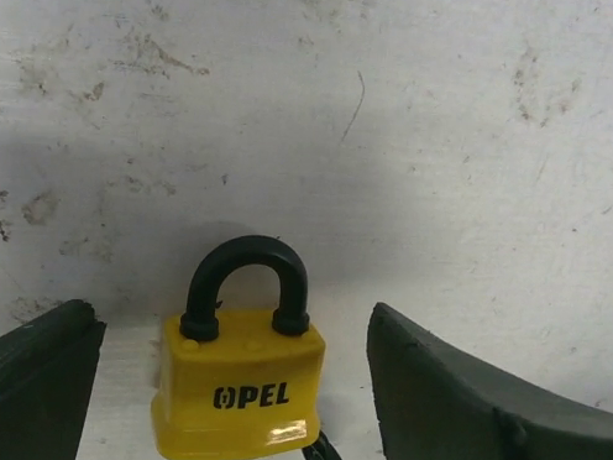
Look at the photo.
[request] What depth would a depth sensor at the camera report for the spot at (105,85)?
[A] 22.6 cm
[B] 11.9 cm
[reply] [B] 11.9 cm
[request] Let me know how far beyond the spot at (582,111) the spot at (513,314) sits along the viewing direction.
[A] 6.3 cm
[B] 3.4 cm
[reply] [B] 3.4 cm
[request] Work out how far the spot at (513,314) is from the spot at (381,66).
[A] 49.9 cm
[B] 5.2 cm
[C] 11.1 cm
[D] 23.5 cm
[reply] [C] 11.1 cm
[request] Tell me how far into the scene the spot at (90,293) sits, measured from the camera.
[A] 24.5 cm
[B] 14.2 cm
[reply] [B] 14.2 cm
